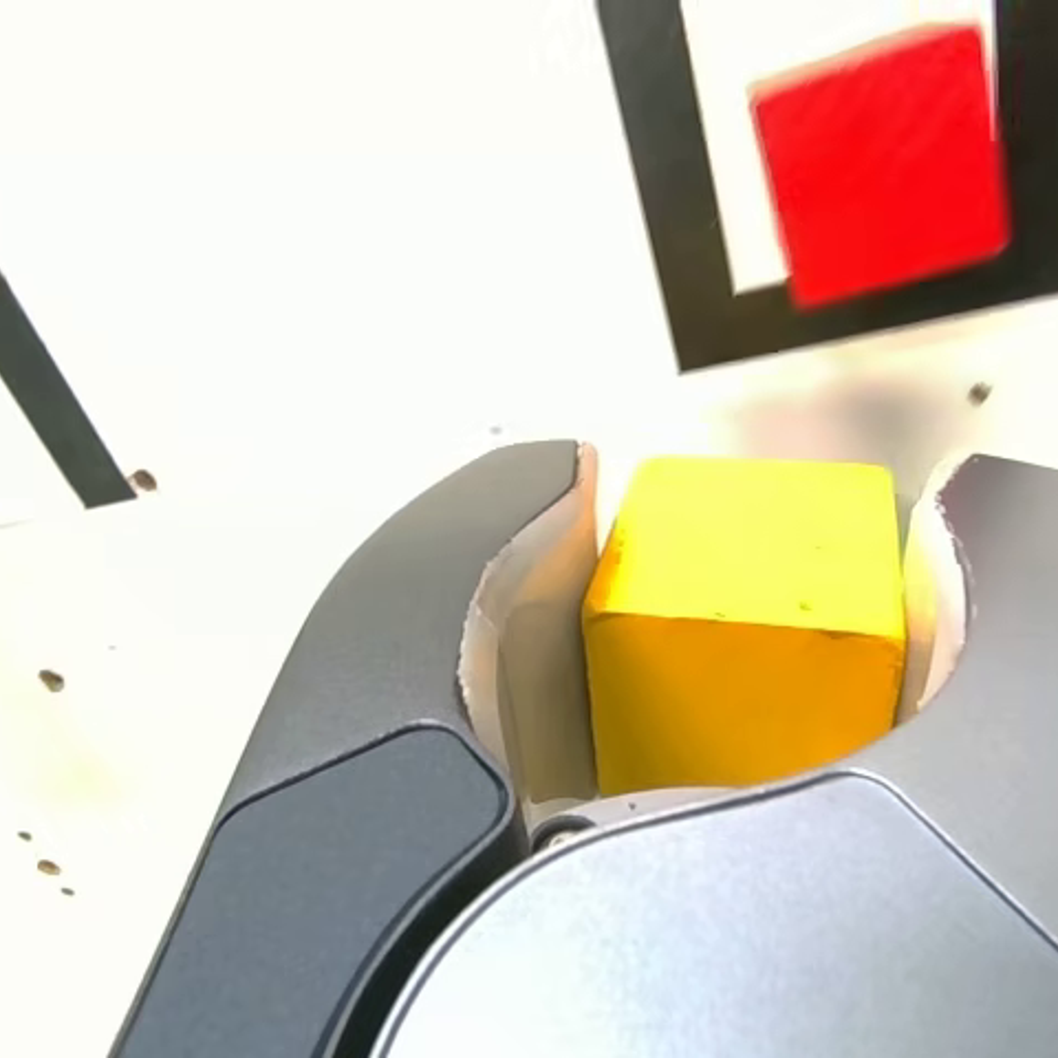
Prompt: Grasp planning: width of the red block at (878, 137) in m? A rough figure will do.
Response: 0.04 meters wide.

Prompt: For this image, determine the depth of the red block at (878, 137). Measure in m. A rough figure will do.
Response: 0.15 meters.

